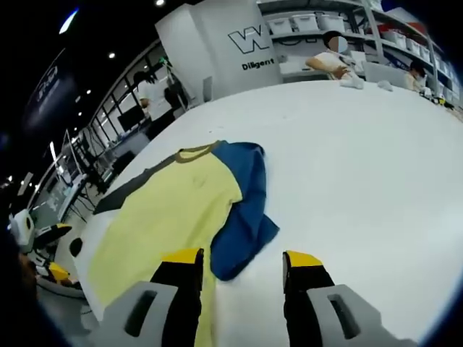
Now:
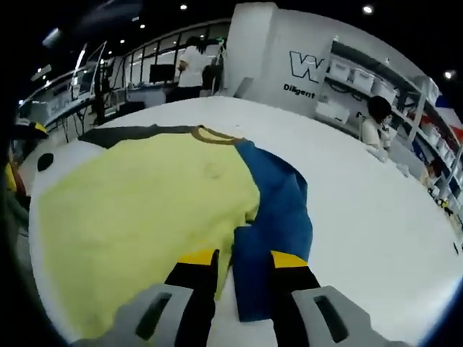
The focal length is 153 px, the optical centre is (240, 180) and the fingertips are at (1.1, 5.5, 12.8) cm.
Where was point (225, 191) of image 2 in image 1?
[212, 192]
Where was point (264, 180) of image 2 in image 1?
[240, 168]
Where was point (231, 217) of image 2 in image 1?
[220, 209]
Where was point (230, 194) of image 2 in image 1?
[216, 193]
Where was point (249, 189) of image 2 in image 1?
[229, 180]
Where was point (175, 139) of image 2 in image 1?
[165, 172]
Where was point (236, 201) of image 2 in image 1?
[221, 194]
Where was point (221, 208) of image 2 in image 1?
[212, 206]
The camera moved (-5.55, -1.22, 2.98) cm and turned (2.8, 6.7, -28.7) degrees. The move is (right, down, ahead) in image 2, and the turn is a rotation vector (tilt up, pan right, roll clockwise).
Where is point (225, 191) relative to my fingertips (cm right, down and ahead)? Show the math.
In image 1: (212, 192)
Lens distortion: small
With the camera's turn undone = (212, 192) rotated by (-2.8, -6.7, 28.7) degrees = (189, 180)
Disparity in x = 189 − 225 = -36 px
Pixels from centre = 189 − 240 = -51 px
Depth = (focal length × move right − pixels from centre × move ahead) / disparity = (153 × (-5.55) − (-51) × 2.98) / (-36) = (-849.15 − (-151.98)) / (-36) = -697.17 / (-36) = 19.4 cm
Right of the camera = (x − centre x) × depth / focal length = (225 − 240) × 19.4 / 153 = -1.9 cm
Down from the camera = (y − centre y) × depth / focal length = (191 − 180) × 19.4 / 153 = 1.4 cm
Offset = (right, down, depth) − fingertips = (-1.9, 1.4, 19.4) − (1.1, 5.5, 12.8) = (-3.0, -4.1, 6.6) cm
Between the fingers? no
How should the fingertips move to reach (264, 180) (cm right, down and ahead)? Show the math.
In image 1: (240, 168)
Lens distortion: small
With the camera's turn undone = (240, 168) rotated by (-2.8, -6.7, 28.7) degrees = (227, 172)
Disparity in x = 227 − 264 = -37 px
Pixels from centre = 227 − 240 = -13 px
Depth = (focal length × move right − pixels from centre × move ahead) / disparity = (153 × (-5.55) − (-13) × 2.98) / (-37) = (-849.15 − (-38.74)) / (-37) = -810.41 / (-37) = 21.9 cm
Right of the camera = (x − centre x) × depth / focal length = (264 − 240) × 21.9 / 153 = 3.4 cm
Down from the camera = (y − centre y) × depth / focal length = (180 − 180) × 21.9 / 153 = 0.0 cm
Offset = (right, down, depth) − fingertips = (3.4, 0.0, 21.9) − (1.1, 5.5, 12.8) = (2.3, -5.5, 9.1) cm
Between the fingers? no
